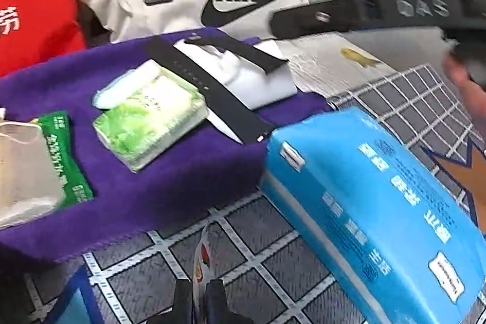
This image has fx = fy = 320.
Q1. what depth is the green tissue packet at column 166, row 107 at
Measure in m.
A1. 0.217

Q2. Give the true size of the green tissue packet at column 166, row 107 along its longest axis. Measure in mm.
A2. 76

